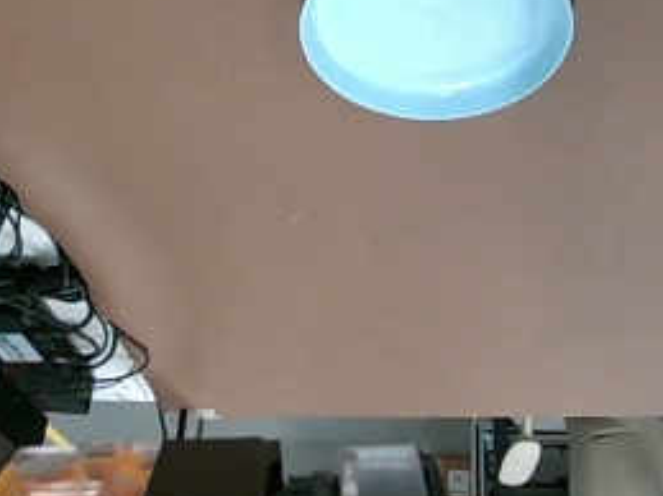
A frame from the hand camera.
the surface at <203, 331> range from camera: 117 centimeters.
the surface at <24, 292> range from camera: 105 centimeters.
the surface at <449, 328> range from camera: 112 centimeters.
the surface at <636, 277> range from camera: 100 centimeters.
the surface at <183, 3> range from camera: 70 centimeters.
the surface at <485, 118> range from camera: 80 centimeters.
